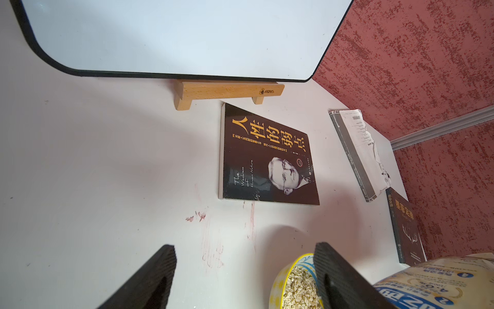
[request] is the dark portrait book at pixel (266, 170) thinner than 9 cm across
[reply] no
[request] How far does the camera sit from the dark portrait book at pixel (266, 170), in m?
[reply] 0.29 m
